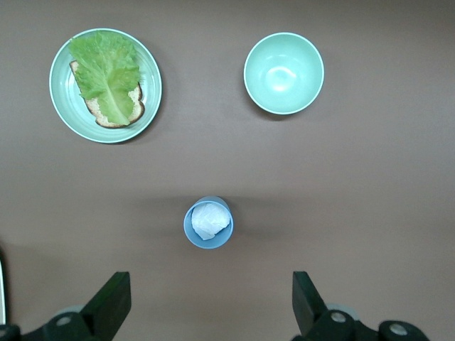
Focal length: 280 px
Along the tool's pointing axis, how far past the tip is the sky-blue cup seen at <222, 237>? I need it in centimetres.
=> 29.8 cm
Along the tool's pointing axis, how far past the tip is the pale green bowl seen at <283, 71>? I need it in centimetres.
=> 35.9 cm
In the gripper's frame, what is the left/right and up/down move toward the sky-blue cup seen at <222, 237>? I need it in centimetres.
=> Left by 0.3 cm / down by 7.3 cm
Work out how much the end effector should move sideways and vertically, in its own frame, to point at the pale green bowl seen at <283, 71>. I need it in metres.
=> Right by 0.108 m / up by 0.219 m
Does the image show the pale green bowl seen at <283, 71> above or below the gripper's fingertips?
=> Above
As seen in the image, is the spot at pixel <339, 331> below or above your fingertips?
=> Below
